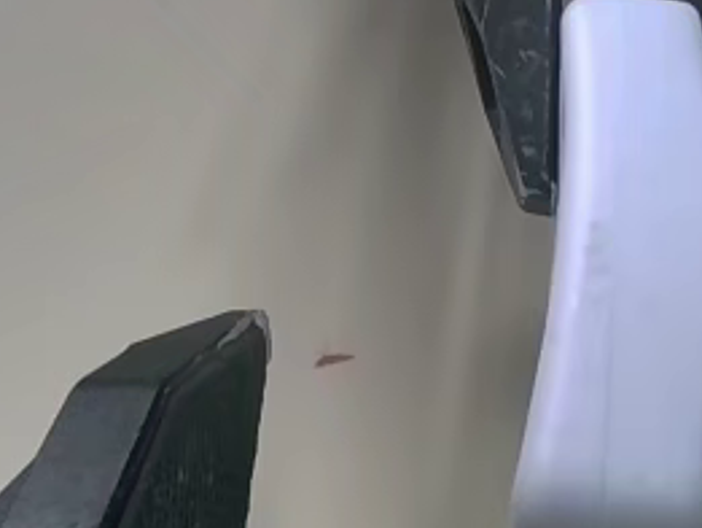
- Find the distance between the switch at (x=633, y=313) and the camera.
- approx. 3.2 in
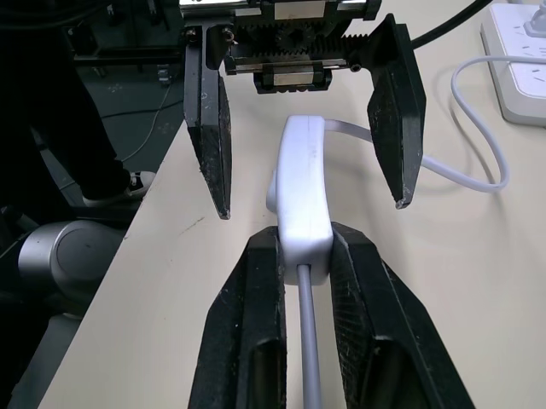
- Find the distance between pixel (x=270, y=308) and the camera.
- approx. 2.5 in
